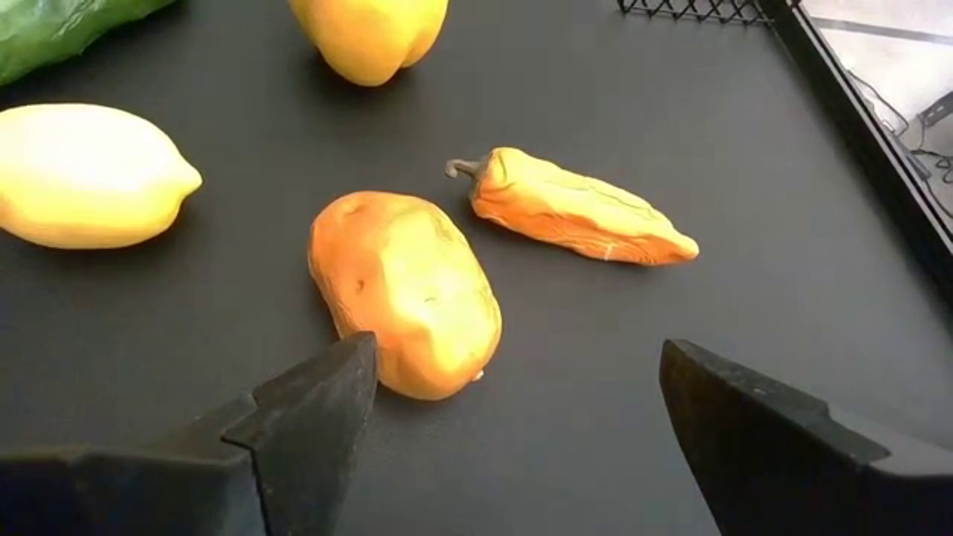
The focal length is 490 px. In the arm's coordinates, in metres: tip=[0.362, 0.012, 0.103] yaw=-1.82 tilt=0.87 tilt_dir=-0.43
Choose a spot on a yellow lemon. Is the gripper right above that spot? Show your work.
Yellow lemon: at (97, 176)
Spot straight below the gripper: (451, 434)
Offset right in the picture: about -0.136 m
Offset up in the picture: about 0.073 m
Picture right, in the arm's axes = (cos(yaw), sin(yaw)) = (cos(-1.82), sin(-1.82)) = (-0.247, -0.969)
Picture up, in the arm's axes = (-sin(yaw), cos(yaw)) = (0.969, -0.247)
Move = offset right * picture right + offset up * picture up = -0.136 * (-0.247, -0.969) + 0.073 * (0.969, -0.247) = (0.104, 0.114) m
Goal = tip + move = (0.362, 0.012) + (0.104, 0.114) = (0.466, 0.126) m
Distance to move = sqrt(0.104^2 + 0.114^2) = 0.154 m
Lined up (within 0.02 m)? 0.154 >= 0.02, so no
